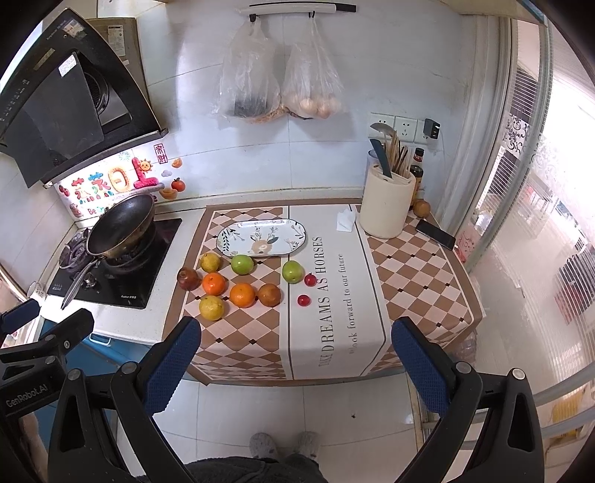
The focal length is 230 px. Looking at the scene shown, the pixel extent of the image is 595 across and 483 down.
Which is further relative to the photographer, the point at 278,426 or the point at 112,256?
the point at 278,426

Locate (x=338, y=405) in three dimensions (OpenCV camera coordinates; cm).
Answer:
(22.1, 80.4, 99.2)

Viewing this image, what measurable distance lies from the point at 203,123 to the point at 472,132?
904mm

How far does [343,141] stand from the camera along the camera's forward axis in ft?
2.287

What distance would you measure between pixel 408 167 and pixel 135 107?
84.1 cm

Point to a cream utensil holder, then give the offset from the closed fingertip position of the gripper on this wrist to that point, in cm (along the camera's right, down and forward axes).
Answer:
(387, 206), offset (26.4, -16.9, 49.2)

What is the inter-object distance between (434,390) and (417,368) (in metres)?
0.016

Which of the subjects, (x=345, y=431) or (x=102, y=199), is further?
(x=345, y=431)

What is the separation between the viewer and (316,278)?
1.947 ft

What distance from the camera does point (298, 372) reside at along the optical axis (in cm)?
59.6

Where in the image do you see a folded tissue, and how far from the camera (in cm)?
(346, 221), 74.3 cm

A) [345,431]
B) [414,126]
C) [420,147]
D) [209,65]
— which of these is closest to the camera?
[209,65]

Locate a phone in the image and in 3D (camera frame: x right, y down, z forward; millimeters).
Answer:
[435, 234], at (490, -62, 698)

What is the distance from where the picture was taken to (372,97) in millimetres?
571

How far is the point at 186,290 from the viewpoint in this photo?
58.9 centimetres

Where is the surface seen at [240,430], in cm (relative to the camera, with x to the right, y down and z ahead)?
(-28.7, 92.8, 90.0)

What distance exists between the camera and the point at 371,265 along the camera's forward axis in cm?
63.4

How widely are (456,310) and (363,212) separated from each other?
0.420 m

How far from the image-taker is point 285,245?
692 mm

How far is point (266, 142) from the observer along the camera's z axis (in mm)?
694
